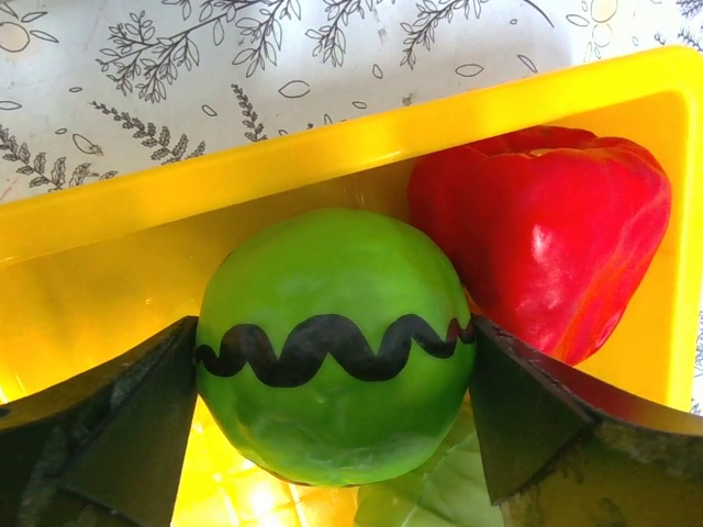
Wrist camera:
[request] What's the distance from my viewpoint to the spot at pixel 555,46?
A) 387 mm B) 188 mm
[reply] B
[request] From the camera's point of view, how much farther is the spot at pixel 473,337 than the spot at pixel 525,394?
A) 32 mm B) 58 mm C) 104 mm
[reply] A
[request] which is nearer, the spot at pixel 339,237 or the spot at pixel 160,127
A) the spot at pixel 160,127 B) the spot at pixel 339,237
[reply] B
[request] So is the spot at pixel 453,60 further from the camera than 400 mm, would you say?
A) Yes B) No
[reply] B
